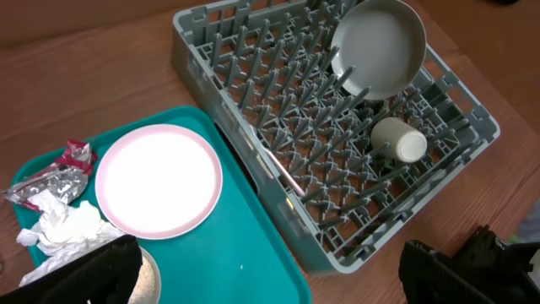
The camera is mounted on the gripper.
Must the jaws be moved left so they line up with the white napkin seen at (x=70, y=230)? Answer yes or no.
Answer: Yes.
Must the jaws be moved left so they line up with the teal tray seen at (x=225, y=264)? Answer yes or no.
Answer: Yes.
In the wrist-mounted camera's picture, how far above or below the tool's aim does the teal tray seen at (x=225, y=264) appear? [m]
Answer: It's 0.268 m down.
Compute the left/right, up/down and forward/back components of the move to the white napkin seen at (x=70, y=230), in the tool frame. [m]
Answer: Shift 0.265 m left, 0.179 m down and 0.206 m forward.
